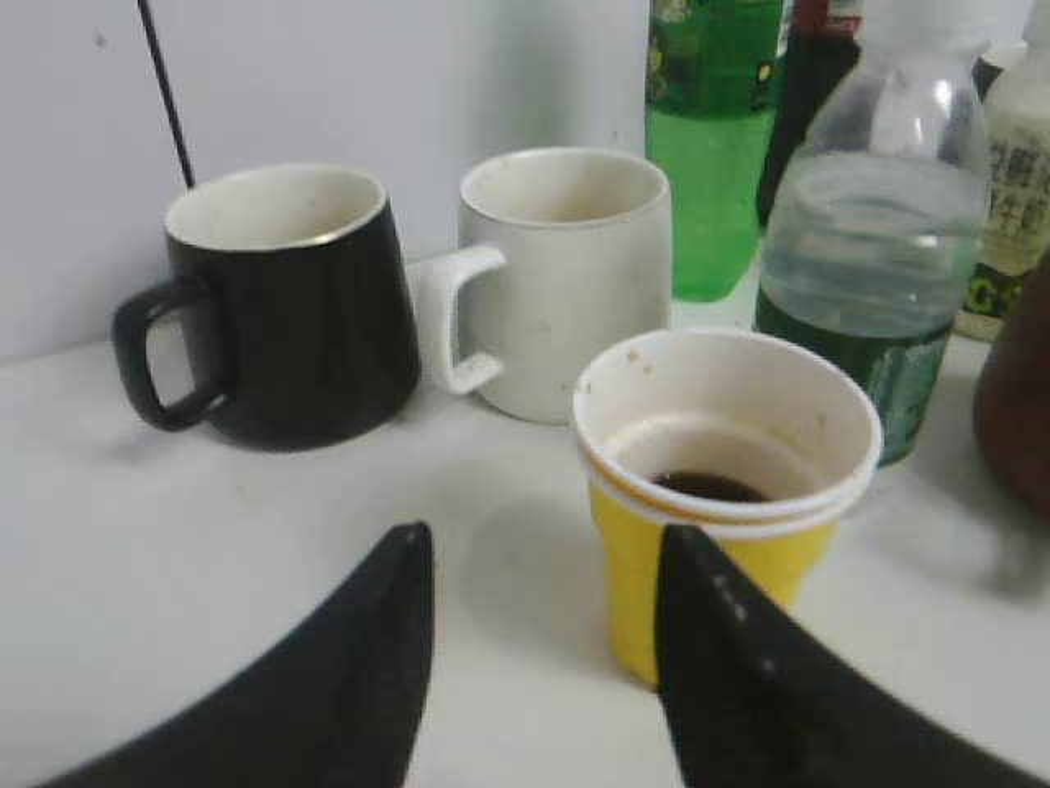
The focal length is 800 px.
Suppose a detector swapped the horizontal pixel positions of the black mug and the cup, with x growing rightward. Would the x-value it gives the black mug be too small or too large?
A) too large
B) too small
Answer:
A
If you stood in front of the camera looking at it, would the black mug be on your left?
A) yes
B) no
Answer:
B
